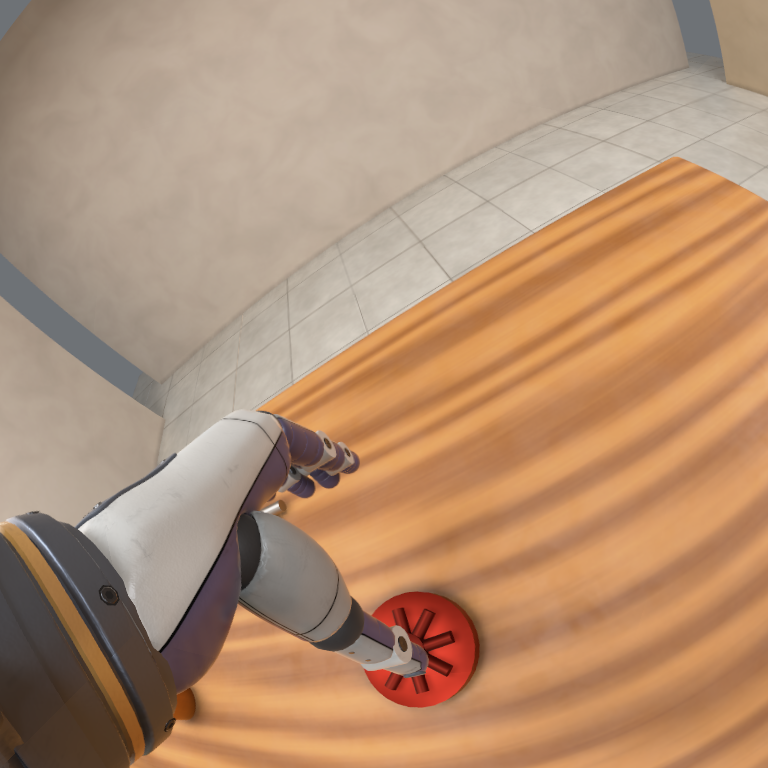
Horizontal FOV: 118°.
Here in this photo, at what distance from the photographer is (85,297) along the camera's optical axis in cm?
240.1

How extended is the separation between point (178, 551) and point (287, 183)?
278.5cm

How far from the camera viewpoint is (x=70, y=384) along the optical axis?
1.965 meters

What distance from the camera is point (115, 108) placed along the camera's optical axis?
1549 mm

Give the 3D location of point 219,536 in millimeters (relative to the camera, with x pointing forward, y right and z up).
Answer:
(75, -38, -35)

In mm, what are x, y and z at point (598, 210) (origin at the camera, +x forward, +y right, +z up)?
(390, 278, 225)

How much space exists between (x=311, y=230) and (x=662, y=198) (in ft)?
8.669

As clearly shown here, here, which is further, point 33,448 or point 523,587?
point 33,448

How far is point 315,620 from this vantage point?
9.1cm

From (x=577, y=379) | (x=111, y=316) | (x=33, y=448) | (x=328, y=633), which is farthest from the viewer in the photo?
(x=111, y=316)

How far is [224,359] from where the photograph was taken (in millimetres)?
2668

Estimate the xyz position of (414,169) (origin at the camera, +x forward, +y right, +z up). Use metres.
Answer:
(2.471, 0.229, 1.612)

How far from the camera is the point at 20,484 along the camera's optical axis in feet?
4.311

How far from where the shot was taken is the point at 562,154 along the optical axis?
6.355 feet

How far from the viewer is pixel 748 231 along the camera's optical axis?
0.250 metres

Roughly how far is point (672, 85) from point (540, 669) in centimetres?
409.5

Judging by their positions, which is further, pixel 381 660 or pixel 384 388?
pixel 384 388

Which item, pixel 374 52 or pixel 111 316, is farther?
pixel 111 316

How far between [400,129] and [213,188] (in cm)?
140.0

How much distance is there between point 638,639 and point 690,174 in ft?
1.817

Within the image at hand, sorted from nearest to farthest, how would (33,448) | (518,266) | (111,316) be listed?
(518,266)
(33,448)
(111,316)

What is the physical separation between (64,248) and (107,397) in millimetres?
1298

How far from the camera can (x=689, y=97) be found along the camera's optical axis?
1.611 metres
